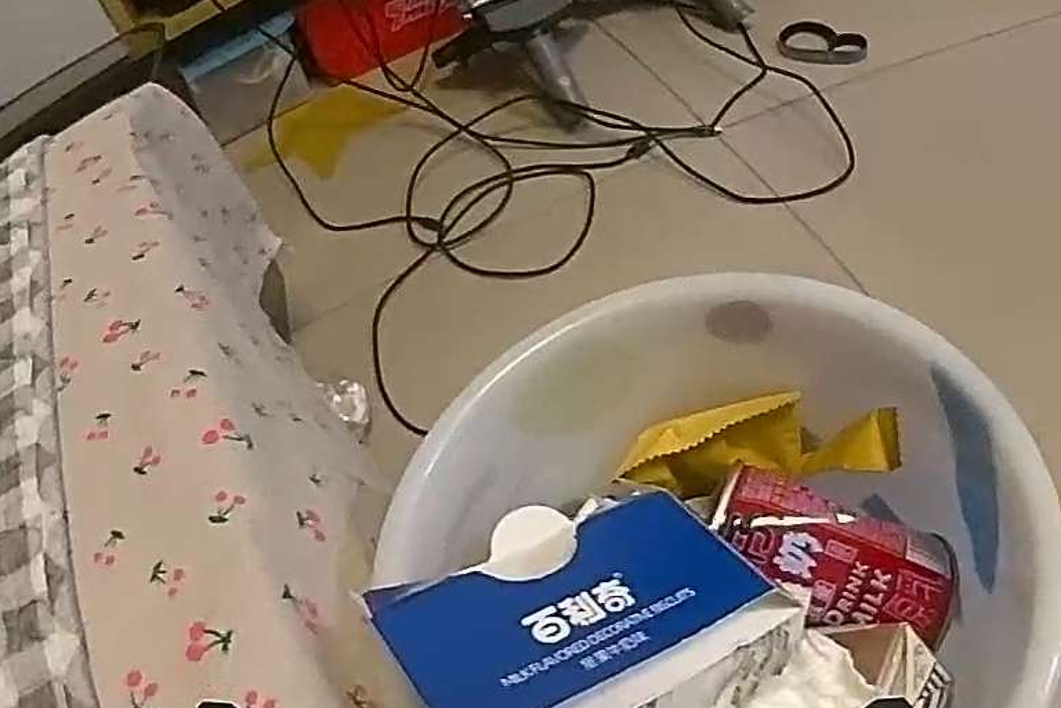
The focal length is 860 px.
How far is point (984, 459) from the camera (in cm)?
22.5
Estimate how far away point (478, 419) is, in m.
0.27
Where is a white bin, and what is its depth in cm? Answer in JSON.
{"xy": [553, 414], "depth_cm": 29.0}
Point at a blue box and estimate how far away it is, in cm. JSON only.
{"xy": [522, 669], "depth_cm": 20.0}
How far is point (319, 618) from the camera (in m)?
0.25
